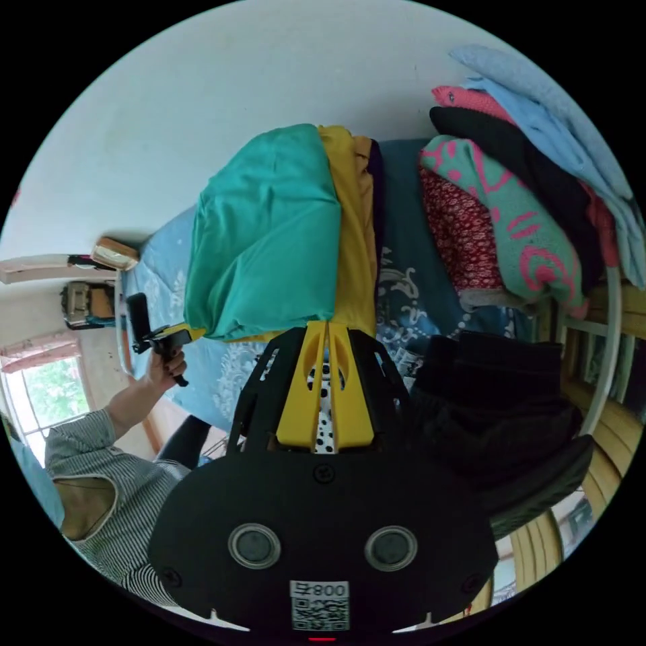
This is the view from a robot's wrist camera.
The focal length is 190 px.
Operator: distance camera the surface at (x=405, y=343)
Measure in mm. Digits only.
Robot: 419
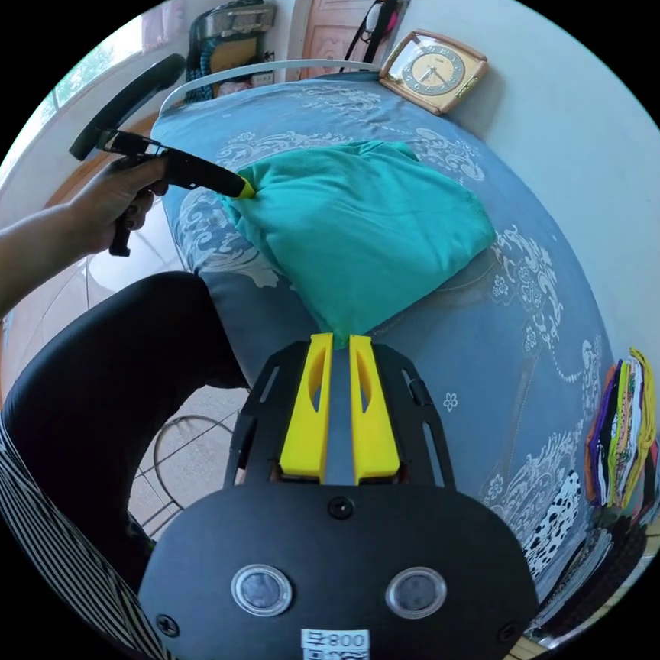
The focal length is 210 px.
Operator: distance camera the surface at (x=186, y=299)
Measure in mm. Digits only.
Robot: 304
